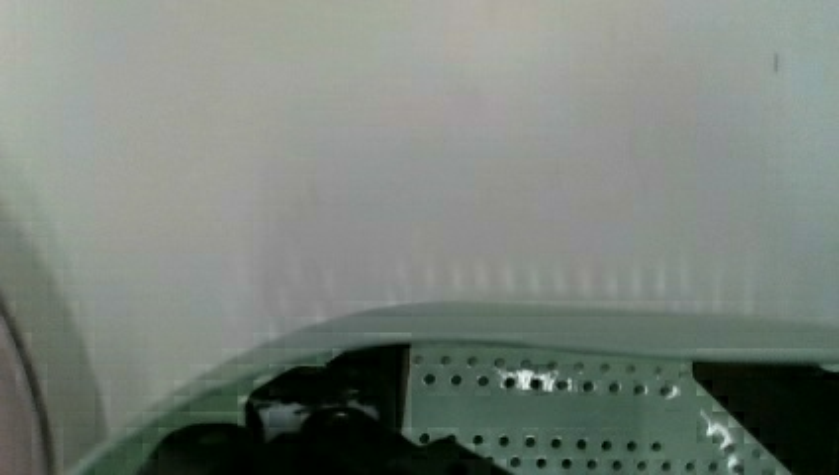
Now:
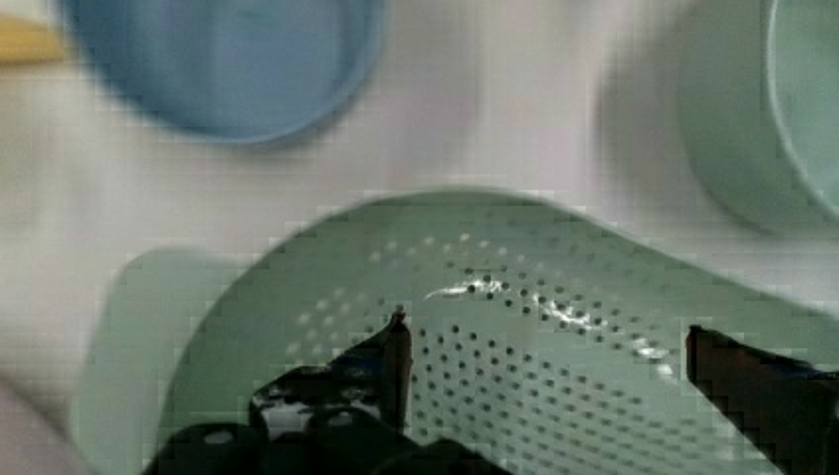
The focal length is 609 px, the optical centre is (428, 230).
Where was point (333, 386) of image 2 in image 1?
on the gripper
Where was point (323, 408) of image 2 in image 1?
on the gripper
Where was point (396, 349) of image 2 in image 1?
on the gripper
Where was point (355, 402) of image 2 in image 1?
on the gripper
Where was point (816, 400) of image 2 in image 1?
on the gripper
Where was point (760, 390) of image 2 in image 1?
on the gripper
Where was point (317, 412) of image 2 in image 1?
on the gripper
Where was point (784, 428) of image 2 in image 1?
on the gripper
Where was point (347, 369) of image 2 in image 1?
on the gripper
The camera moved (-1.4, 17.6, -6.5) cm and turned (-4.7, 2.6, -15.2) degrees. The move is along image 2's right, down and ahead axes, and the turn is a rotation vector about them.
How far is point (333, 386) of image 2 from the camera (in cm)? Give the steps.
Match in image 1: it moves with the camera, so can't triangulate
Estimated depth ≈ 11.9 cm
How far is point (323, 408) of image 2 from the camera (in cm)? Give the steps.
Match in image 1: it moves with the camera, so can't triangulate
Estimated depth ≈ 11.0 cm
